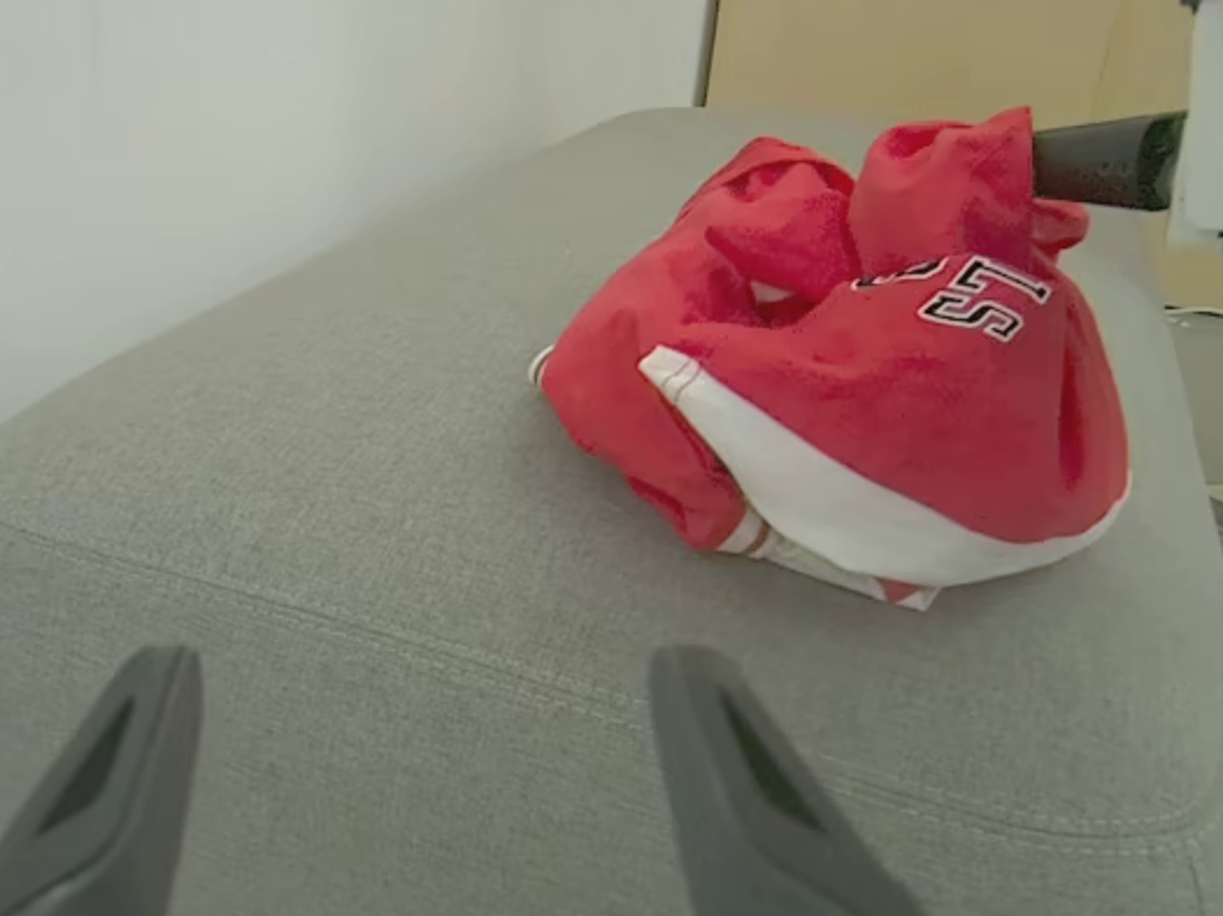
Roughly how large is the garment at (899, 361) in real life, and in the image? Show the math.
Real size ≈ 16.9 cm
Opposite edges: (563, 424), (1093, 325)
Size in the image = √((1093 − 563)² + (424 − 325)²) = 539 px
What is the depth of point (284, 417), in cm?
48.5
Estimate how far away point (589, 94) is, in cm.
139.5
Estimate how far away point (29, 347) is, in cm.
66.2
